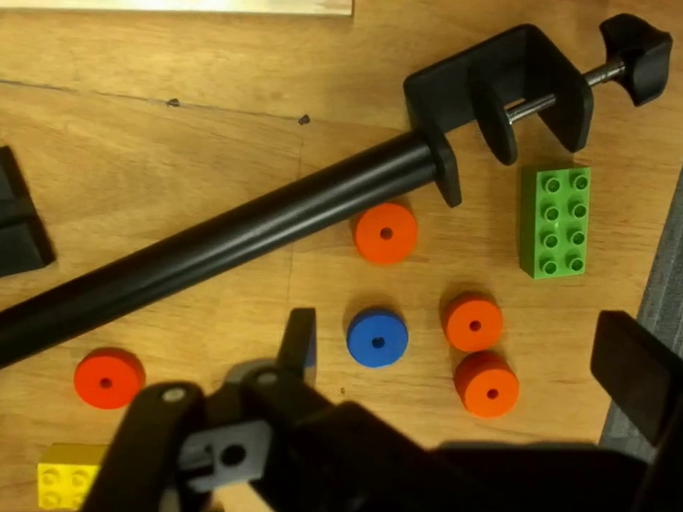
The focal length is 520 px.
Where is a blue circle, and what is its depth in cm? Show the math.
Location: (377, 332)
Endpoints: (346, 337), (408, 337)
Size in the image = 408 - 346 = 62 px
True size: about 3.8 cm
Depth = focal length * true size / size in the image = 520 * 3.8 / 62 = 31.9 cm
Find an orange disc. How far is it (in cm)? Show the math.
Location: (467, 321)
Endpoints: (444, 326), (502, 317)
Size in the image = sqrt((502 - 444)^2 + (326 - 317)^2) = 59 px
True size: about 3.6 cm
Depth = focal length * true size / size in the image = 520 * 3.6 / 59 = 31.7 cm
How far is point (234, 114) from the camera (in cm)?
27.3
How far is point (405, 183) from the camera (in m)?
0.246
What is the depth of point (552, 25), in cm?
27.2
